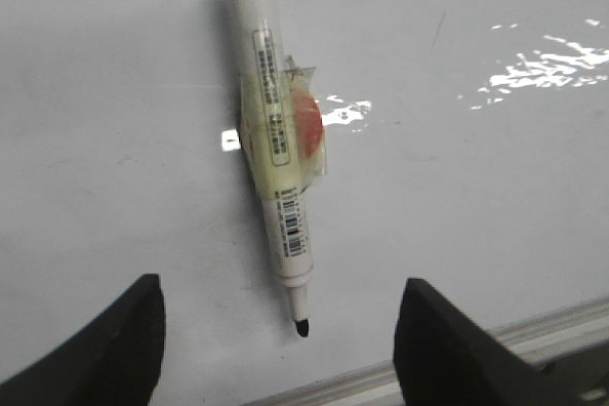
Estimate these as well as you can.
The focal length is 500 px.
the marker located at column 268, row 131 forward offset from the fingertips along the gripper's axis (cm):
6
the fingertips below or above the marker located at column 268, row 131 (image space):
below
